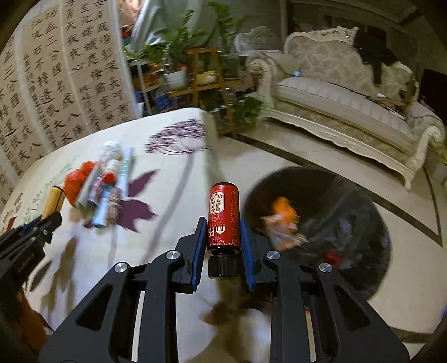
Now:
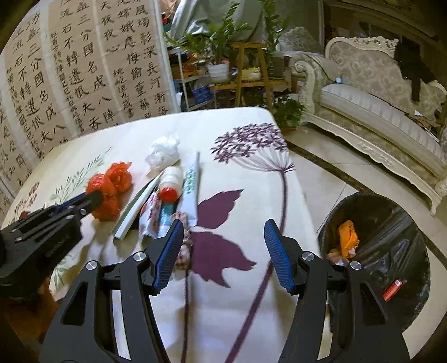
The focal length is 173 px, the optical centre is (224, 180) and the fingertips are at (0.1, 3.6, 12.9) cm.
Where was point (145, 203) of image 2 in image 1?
[93, 184]
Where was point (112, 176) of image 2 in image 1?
[84, 171]
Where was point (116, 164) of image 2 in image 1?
[85, 162]
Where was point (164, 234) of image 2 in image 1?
[104, 203]
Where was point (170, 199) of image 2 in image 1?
[109, 180]
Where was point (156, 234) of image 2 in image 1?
[99, 203]
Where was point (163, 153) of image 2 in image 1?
[111, 151]
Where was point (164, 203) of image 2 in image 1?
[105, 183]
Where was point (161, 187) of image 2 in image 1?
[104, 173]
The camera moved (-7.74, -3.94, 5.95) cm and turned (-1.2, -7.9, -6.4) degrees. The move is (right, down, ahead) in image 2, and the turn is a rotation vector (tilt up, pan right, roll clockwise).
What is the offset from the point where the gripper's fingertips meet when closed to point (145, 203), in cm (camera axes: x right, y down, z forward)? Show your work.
In image 1: (93, 184)
Lens distortion: too large to triangulate
Depth: about 15.8 cm
Right of the camera: about -7.8 cm
Down from the camera: about 2.3 cm
Offset = (right, down, depth) - fingertips = (-7.8, 2.3, 15.8) - (0.1, 3.6, 12.9) = (-7.9, -1.3, 2.9) cm
Would the fingertips close on that exact spot? no
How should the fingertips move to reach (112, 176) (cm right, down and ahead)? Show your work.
In image 1: (84, 171)
Lens distortion: too large to triangulate
Depth: about 18.2 cm
Right of the camera: about -13.8 cm
Down from the camera: about -0.4 cm
Offset = (right, down, depth) - fingertips = (-13.8, -0.4, 18.2) - (0.1, 3.6, 12.9) = (-13.9, -4.0, 5.3) cm
Would the fingertips close on that exact spot? no
